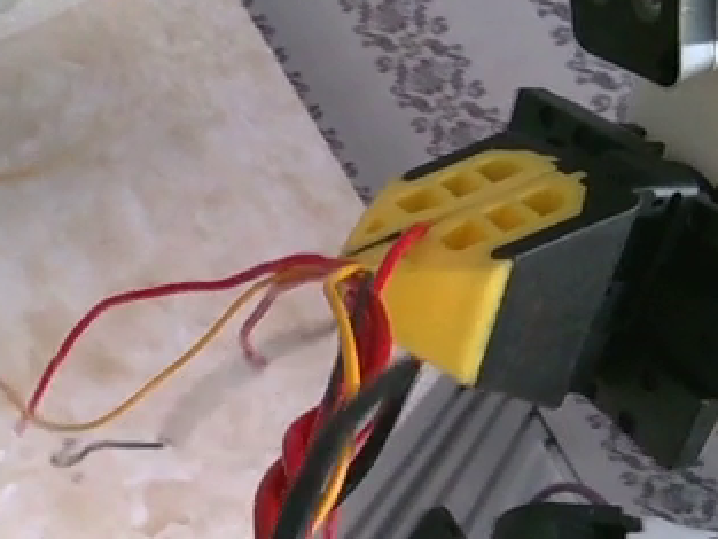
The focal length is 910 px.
<question>depth from camera for the spot at [42, 209]
Roughly is fine.</question>
<answer>about 19 inches</answer>
<question>Find the real distance, not the image one, between the spot at [173, 253] and the spot at [391, 241]. Roughly is fine.</question>
<answer>about 13 inches</answer>
<question>Of the two, the spot at [173, 253] and the spot at [336, 225], which one is farther back?</question>
<answer>the spot at [336, 225]</answer>
<question>The spot at [276, 420] closer than 9 inches to the lens? Return a boolean.</question>
<answer>false</answer>
<question>Can you tell if the spot at [391, 241] is more than 4 inches away from the camera? Return a boolean.</question>
<answer>true</answer>
<question>Is the spot at [698, 83] further away from the camera than the spot at [161, 533]? Return a boolean.</question>
<answer>false</answer>
<question>Can you estimate how far the spot at [336, 225] is from the spot at [42, 209]? Roughly is fine.</question>
<answer>about 11 inches</answer>
